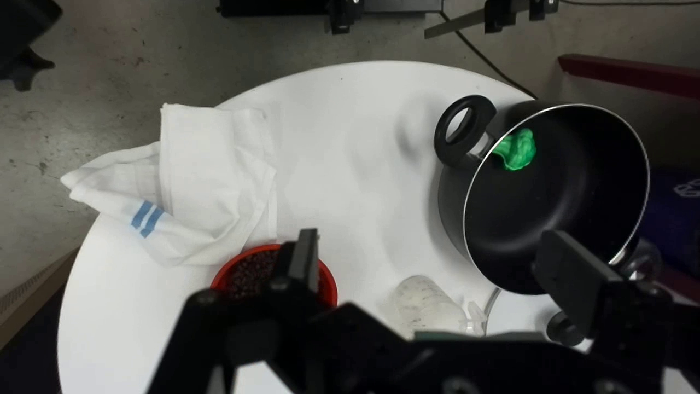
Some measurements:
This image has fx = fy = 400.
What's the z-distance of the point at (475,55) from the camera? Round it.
Approximately 145 cm.

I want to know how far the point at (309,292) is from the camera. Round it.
Approximately 11 cm.

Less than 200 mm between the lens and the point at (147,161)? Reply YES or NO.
NO.

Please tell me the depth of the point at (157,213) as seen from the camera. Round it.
Approximately 48 cm.

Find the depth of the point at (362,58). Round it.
Approximately 141 cm.

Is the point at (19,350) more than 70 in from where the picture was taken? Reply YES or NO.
NO.

